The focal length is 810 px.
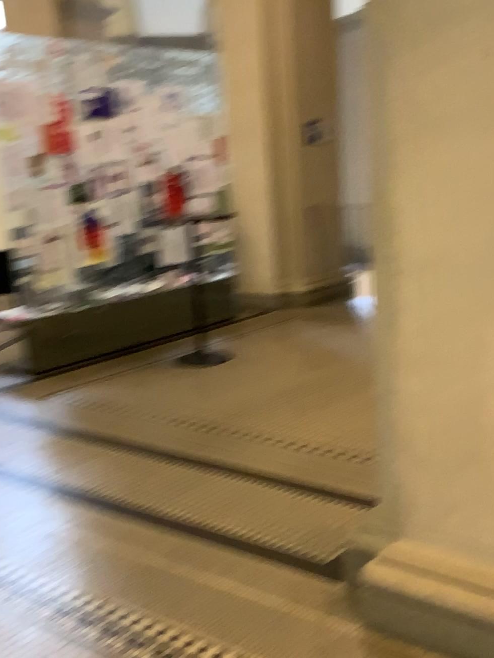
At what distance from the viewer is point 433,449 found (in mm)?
2340

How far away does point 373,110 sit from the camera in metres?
2.29

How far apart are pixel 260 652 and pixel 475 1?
1949 mm

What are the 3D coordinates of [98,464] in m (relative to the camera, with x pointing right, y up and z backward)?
(-0.78, -0.71, -4.25)

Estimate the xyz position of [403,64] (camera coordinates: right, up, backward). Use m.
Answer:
(0.42, 0.70, -2.17)

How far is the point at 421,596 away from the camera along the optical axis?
7.74ft

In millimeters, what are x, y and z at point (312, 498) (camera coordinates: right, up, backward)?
(296, -763, -3587)

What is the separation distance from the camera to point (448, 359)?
2256 millimetres

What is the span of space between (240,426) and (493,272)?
277 centimetres

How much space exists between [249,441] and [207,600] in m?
1.67

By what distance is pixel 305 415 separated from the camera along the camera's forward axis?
4.83 meters

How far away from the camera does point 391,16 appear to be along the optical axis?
217cm

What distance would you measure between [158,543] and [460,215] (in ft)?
6.19

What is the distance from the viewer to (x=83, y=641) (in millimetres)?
2615

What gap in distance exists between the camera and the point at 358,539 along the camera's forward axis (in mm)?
3005

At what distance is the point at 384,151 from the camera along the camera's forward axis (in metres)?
2.27
